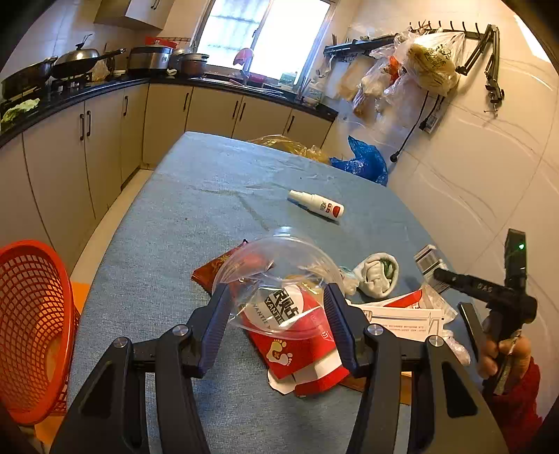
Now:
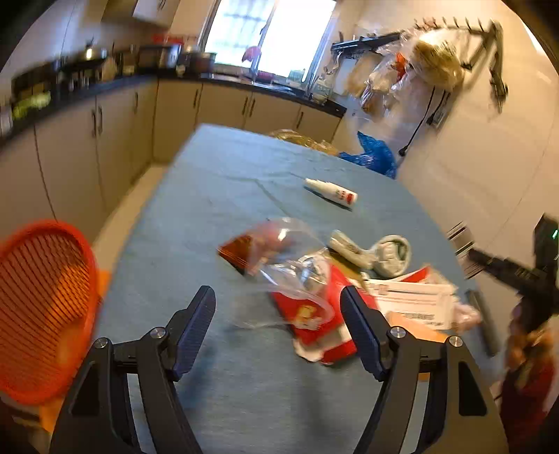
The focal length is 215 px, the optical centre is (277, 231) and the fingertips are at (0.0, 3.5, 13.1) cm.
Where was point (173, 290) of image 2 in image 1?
[145, 318]
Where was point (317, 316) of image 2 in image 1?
[290, 351]
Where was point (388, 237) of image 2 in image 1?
[375, 255]
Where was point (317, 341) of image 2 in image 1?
[291, 375]
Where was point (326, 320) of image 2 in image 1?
[300, 354]
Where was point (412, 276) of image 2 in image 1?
[399, 301]
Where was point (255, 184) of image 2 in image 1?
[236, 198]
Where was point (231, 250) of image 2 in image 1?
[205, 275]
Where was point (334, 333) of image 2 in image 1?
[308, 369]
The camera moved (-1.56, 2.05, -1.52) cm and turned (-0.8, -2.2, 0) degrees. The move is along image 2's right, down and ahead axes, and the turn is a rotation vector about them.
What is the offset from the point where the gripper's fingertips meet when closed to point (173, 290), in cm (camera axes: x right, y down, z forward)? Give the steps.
Match in image 1: (145, 318)
Lens distortion: too large to triangulate
Depth by eye ≈ 16.5 cm
Right of the camera ≈ -9.0 cm
Down from the camera ≈ 5.0 cm
From the fingertips = (right, down, depth) - fingertips = (-9.0, 5.0, 16.5) - (0.0, 3.5, 13.1) = (-9.0, 1.5, 3.4) cm
Between the fingers? no
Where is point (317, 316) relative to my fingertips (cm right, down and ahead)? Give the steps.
Match in image 1: (290, 351)
Lens distortion: too large to triangulate
Depth by eye ≈ 15.8 cm
Right of the camera ≈ 3.1 cm
Down from the camera ≈ 6.6 cm
From the fingertips = (right, down, depth) - fingertips = (3.1, 6.6, 15.8) - (0.0, 3.5, 13.1) = (3.1, 3.1, 2.7) cm
Between the fingers? no
